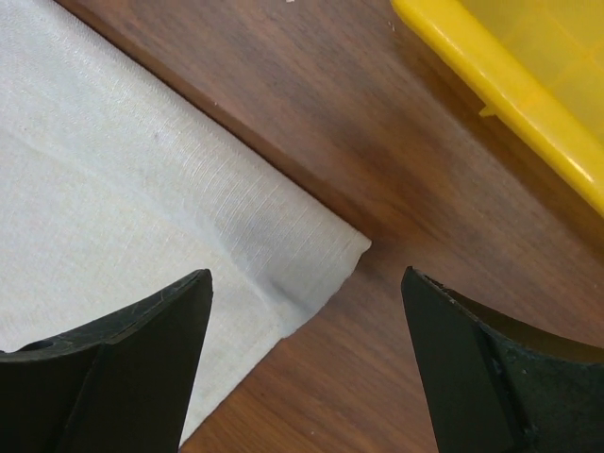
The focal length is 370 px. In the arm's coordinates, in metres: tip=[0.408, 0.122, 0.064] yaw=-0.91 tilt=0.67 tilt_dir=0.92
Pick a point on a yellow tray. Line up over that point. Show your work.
Yellow tray: pixel (529, 56)
Going straight down, the gripper lands at: (326, 243)
Error right in the image ~ 0.087 m
Error up in the image ~ 0.089 m
Image right, in the arm's axes = (cos(yaw), sin(yaw)) = (cos(-0.91), sin(-0.91)) = (0.614, -0.790)
Image up, in the arm's axes = (-sin(yaw), cos(yaw)) = (0.790, 0.614)
Move = error right * image right + error up * image up = 0.087 * (0.614, -0.790) + 0.089 * (0.790, 0.614) = (0.124, -0.014) m
Goal = tip + move = (0.408, 0.122) + (0.124, -0.014) = (0.532, 0.108) m
Length of the move = sqrt(0.124**2 + (-0.014)**2) = 0.125 m
Already lined up (within 0.02 m)? 0.125 >= 0.02, so no
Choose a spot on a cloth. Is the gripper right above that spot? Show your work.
Cloth: pixel (128, 192)
Going straight down, the gripper lands at: (326, 243)
Error right in the image ~ -0.119 m
Error up in the image ~ 0.024 m
Image right, in the arm's axes = (cos(yaw), sin(yaw)) = (cos(-0.91), sin(-0.91)) = (0.614, -0.790)
Image up, in the arm's axes = (-sin(yaw), cos(yaw)) = (0.790, 0.614)
Move = error right * image right + error up * image up = -0.119 * (0.614, -0.790) + 0.024 * (0.790, 0.614) = (-0.054, 0.109) m
Goal = tip + move = (0.408, 0.122) + (-0.054, 0.109) = (0.354, 0.231) m
Length of the move = sqrt((-0.054)**2 + 0.109**2) = 0.122 m
Lined up (within 0.02 m)? 0.122 >= 0.02, so no
